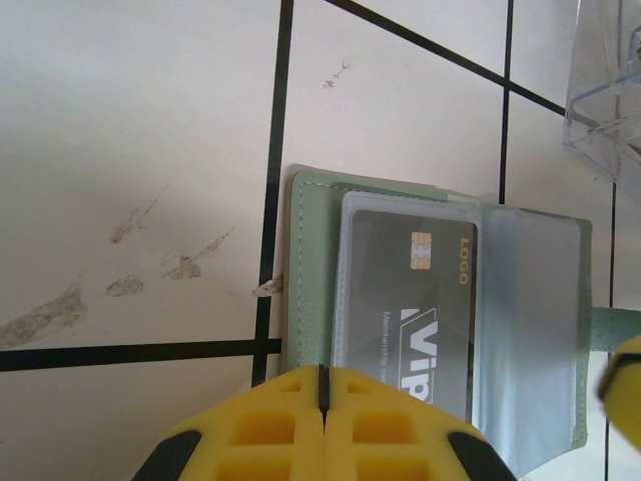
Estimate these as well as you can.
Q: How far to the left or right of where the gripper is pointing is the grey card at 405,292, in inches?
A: Right: 1.0 inches.
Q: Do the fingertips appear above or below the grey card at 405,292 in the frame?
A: Below.
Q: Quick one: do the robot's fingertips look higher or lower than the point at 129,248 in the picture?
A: Lower.
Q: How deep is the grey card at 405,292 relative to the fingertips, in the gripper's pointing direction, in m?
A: About 0.031 metres.
